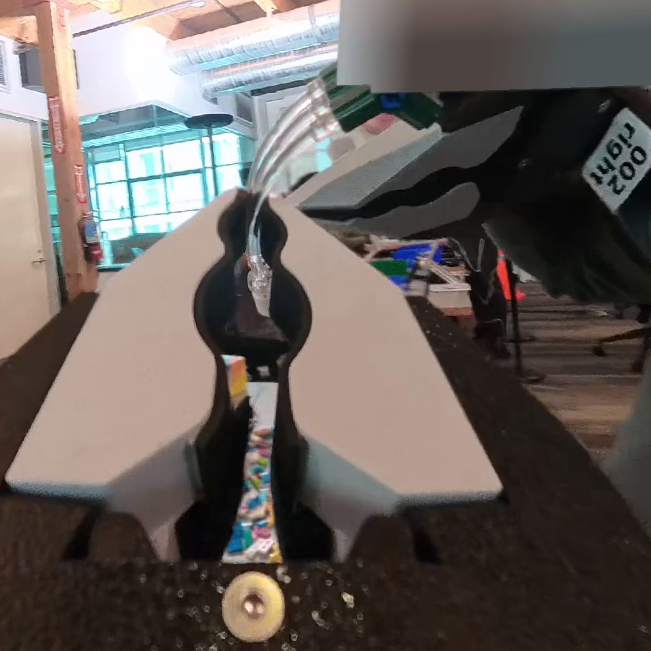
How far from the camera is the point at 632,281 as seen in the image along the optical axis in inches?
13.50

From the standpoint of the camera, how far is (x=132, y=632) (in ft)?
0.17

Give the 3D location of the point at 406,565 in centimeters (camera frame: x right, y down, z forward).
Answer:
(0.7, 2.4, 6.0)

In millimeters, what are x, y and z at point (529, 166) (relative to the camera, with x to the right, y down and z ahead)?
(89, -76, 244)

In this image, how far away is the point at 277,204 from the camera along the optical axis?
0.12 metres

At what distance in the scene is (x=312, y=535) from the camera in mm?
458

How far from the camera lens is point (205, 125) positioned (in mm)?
3864

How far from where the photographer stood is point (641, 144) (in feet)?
0.78

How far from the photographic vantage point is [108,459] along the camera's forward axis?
0.07 meters

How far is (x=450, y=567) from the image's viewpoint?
6.4 cm

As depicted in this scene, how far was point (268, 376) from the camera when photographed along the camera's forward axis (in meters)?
2.31
